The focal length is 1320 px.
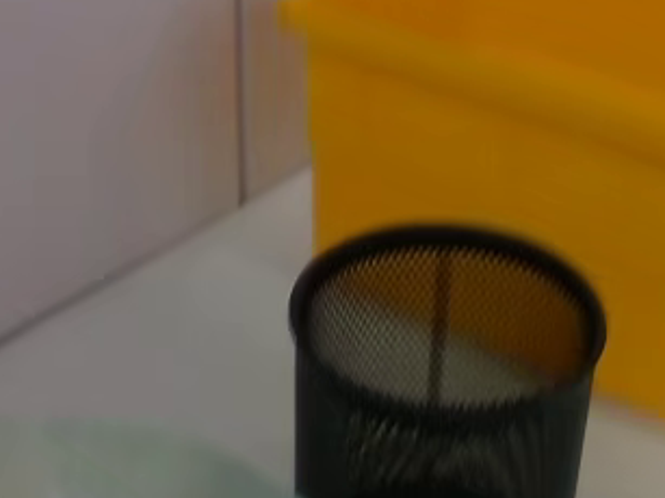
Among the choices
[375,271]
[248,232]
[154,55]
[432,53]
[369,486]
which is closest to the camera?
[369,486]

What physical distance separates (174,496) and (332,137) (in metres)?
0.165

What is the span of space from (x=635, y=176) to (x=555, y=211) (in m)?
0.036

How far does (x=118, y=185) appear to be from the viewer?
51.3 cm

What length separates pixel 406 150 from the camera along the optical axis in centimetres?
46.4

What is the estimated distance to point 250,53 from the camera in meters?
0.546

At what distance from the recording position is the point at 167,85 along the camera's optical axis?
0.514 meters

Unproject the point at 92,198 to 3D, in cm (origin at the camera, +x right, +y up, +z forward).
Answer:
(-9.0, 1.9, 50.5)

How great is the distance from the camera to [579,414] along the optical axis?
33.2cm

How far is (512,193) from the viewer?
0.445 meters

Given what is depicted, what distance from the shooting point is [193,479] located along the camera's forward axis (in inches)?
14.34

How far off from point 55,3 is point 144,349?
0.129 meters

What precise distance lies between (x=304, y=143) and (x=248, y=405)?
168 millimetres

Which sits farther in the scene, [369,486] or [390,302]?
[390,302]

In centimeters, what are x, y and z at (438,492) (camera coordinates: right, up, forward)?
(2.6, -6.1, 32.8)

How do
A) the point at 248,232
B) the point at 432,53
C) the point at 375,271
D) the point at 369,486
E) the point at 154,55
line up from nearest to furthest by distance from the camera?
1. the point at 369,486
2. the point at 375,271
3. the point at 432,53
4. the point at 154,55
5. the point at 248,232

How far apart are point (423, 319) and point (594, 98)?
0.089m

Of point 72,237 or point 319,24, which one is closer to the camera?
point 319,24

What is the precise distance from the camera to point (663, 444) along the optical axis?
1.488ft

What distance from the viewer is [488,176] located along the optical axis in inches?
17.63

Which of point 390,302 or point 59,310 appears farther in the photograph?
point 59,310

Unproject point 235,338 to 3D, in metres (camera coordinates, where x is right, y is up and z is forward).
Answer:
(-0.037, -0.034, 0.502)

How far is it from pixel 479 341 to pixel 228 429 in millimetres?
112
